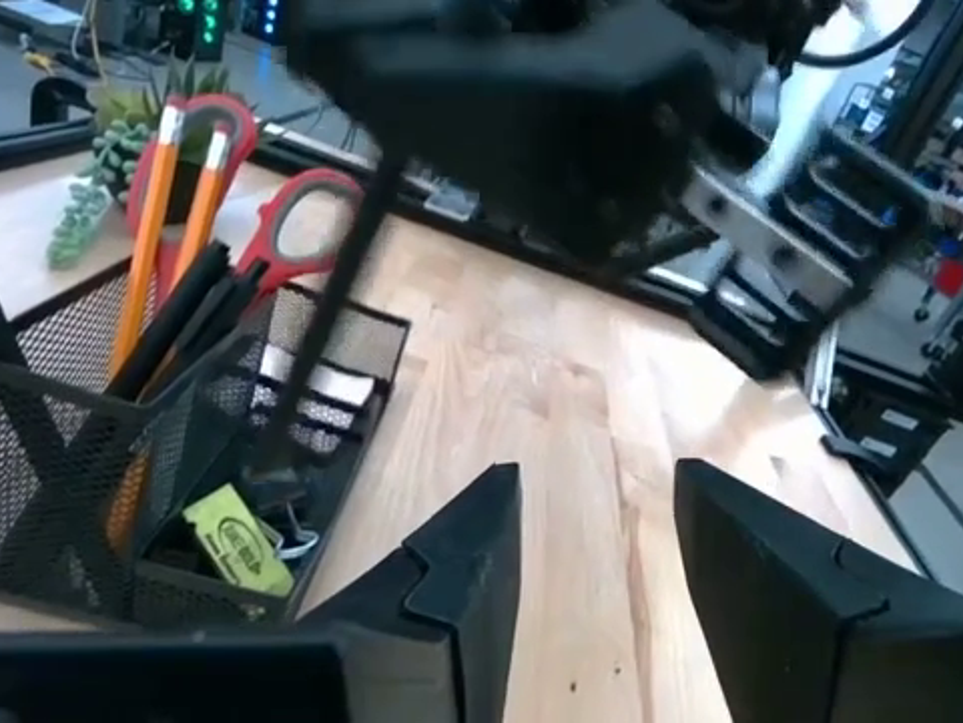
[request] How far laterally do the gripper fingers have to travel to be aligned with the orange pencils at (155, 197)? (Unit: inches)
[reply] 5.8 inches left.
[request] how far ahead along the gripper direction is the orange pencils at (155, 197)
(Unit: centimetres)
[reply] 14.2 centimetres.
